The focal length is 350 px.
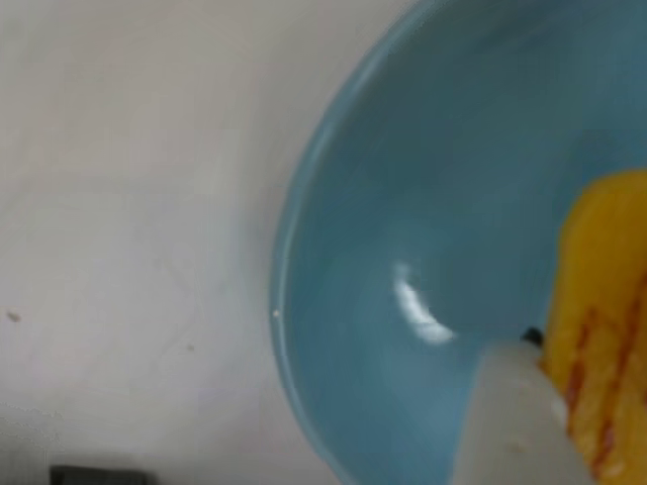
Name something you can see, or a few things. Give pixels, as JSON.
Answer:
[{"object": "glossy blue plate", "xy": [404, 201]}]

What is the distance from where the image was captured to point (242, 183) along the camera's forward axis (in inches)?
4.92

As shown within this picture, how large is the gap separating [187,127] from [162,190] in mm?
23

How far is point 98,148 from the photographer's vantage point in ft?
0.39

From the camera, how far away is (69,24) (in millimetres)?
105

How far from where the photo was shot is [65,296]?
134 mm

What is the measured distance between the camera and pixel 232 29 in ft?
0.35

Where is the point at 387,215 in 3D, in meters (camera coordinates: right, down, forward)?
(0.033, -0.018, 0.125)

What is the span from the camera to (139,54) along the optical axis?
110 millimetres

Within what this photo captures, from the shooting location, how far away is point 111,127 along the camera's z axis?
0.386ft

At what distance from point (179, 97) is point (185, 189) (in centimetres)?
3.0

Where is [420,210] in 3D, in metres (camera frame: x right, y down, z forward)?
(0.045, -0.020, 0.126)

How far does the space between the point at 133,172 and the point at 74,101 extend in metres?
0.03

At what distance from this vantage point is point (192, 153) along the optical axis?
121 millimetres

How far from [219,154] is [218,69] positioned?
0.085 ft
